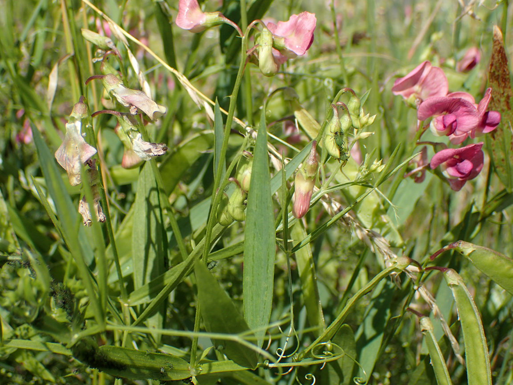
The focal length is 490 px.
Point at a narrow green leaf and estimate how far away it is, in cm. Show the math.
Pixel: (259, 243)
Endpoints: (259, 345), (263, 109)
Span in the image = sqrt((263 - 259)^2 + (345 - 109)^2) = 236 px
True span ≈ 6.9 cm
Distance = focal length * true span / span in the image = 490 * 6.9 / 236 = 14.3 cm
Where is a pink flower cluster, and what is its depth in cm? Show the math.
Pixel: (449, 120)
Endpoints: (418, 66), (479, 172)
Span in the image = sqrt((479 - 418)^2 + (172 - 66)^2) = 122 px
True span ≈ 4.5 cm
Distance = focal length * true span / span in the image = 490 * 4.5 / 122 = 18.1 cm
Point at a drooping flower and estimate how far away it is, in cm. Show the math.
Pixel: (74, 145)
Endpoints: (71, 184), (80, 98)
Span in the image = sqrt((80 - 71)^2 + (184 - 98)^2) = 86 px
True span ≈ 2.4 cm
Distance = focal length * true span / span in the image = 490 * 2.4 / 86 = 13.7 cm
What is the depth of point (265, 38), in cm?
15.0
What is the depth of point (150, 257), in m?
0.183
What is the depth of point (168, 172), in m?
0.208
